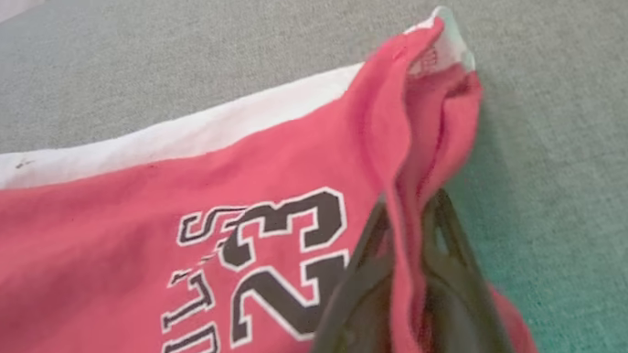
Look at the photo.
depth of the garment @ (94, 272)

About 147 mm.

Distance of the spot at (303, 48) from the lens?

About 204 mm.

I'd like to know the distance between the spot at (522, 110) and the garment @ (94, 272).

About 145 mm.

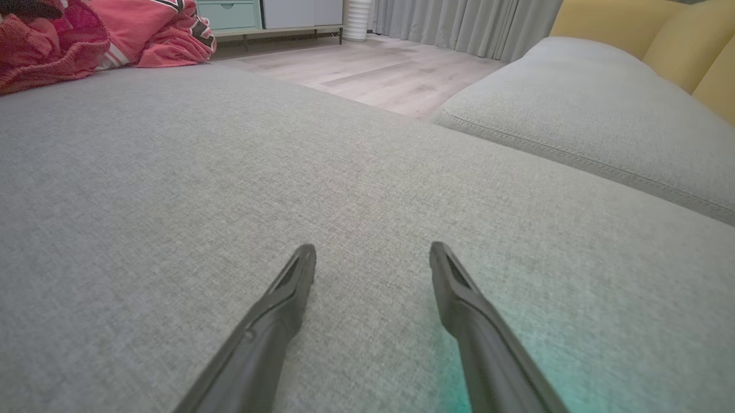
depth of the spot at (467, 58)

About 2819 mm.

Distance of the garment @ (86, 34) from the lens?

About 292 mm.

I'd like to know the distance between the spot at (567, 385) and the garment @ (86, 34).

About 501 mm.

